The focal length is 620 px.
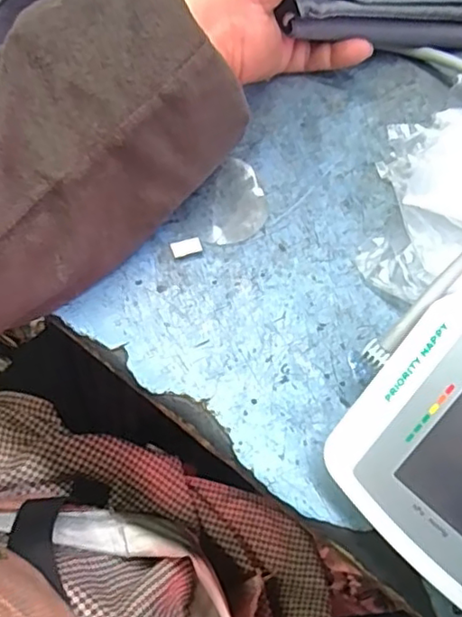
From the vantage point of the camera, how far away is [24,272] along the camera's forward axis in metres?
0.298

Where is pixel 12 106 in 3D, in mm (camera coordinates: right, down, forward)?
(-97, -90, 279)

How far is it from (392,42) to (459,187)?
12.1 centimetres

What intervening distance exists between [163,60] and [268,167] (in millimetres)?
109

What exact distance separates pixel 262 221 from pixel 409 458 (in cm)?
15.8

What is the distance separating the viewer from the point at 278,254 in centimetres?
34.6

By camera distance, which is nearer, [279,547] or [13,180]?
[13,180]

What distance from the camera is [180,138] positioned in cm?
30.2

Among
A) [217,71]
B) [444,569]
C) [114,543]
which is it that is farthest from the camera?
[114,543]

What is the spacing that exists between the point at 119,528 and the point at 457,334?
12.64 inches

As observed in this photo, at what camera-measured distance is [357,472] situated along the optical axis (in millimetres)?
273

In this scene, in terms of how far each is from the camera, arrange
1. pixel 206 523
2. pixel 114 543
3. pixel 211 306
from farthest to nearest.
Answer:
pixel 206 523
pixel 114 543
pixel 211 306

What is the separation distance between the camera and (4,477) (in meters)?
0.536

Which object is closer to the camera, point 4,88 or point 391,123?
point 4,88

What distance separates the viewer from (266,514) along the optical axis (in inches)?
25.18

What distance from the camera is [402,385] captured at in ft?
0.858

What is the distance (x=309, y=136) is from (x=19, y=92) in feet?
0.572

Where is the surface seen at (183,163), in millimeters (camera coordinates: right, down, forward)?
(-24, -74, 313)

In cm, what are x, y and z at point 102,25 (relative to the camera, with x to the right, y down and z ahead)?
(-5.8, -12.8, 28.0)

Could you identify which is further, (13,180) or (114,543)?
(114,543)

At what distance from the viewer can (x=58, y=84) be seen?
277mm

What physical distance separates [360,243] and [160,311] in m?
0.120

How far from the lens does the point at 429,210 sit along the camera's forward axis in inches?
12.72
